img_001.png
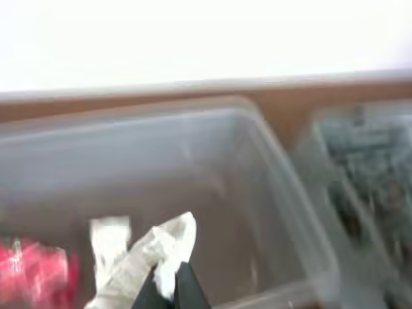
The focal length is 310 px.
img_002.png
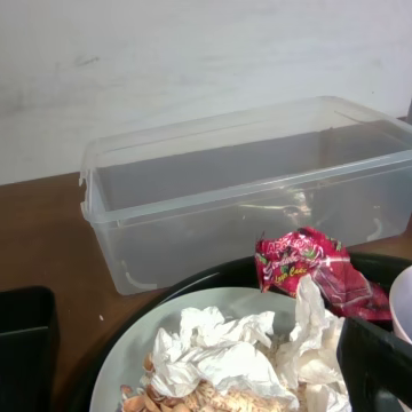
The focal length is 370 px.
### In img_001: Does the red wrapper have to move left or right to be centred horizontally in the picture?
right

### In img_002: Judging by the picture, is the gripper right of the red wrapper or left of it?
left

